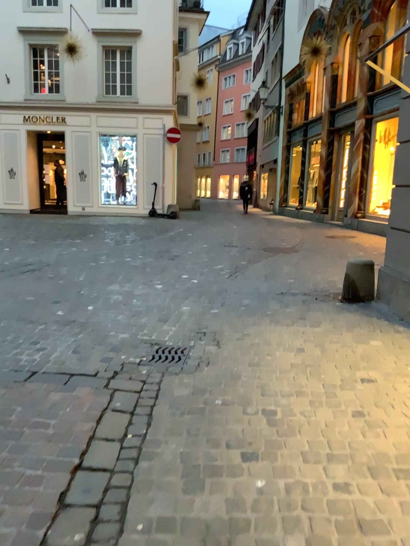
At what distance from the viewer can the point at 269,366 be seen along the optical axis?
9.98ft

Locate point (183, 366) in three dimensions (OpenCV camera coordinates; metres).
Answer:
(-0.14, 0.68, 3.08)

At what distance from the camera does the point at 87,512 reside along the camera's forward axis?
1.74 metres

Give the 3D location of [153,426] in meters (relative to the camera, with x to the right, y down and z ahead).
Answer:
(-0.26, 0.82, 2.34)

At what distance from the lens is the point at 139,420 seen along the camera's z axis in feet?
7.87

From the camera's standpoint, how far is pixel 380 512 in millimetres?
1719

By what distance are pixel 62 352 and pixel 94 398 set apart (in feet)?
2.49

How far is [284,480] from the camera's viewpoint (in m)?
1.91

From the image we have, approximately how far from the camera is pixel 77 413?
243cm

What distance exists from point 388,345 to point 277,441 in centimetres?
155

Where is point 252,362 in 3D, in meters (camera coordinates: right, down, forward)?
(0.33, 0.65, 3.12)

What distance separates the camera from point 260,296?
4.78 m

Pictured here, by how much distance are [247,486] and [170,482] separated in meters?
0.32

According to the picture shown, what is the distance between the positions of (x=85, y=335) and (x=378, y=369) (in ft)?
7.12

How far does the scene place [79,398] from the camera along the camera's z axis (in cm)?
259

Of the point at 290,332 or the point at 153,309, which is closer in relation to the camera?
the point at 290,332

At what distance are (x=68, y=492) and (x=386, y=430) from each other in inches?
59.6

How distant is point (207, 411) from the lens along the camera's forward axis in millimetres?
2484

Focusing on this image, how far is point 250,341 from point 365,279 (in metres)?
1.75
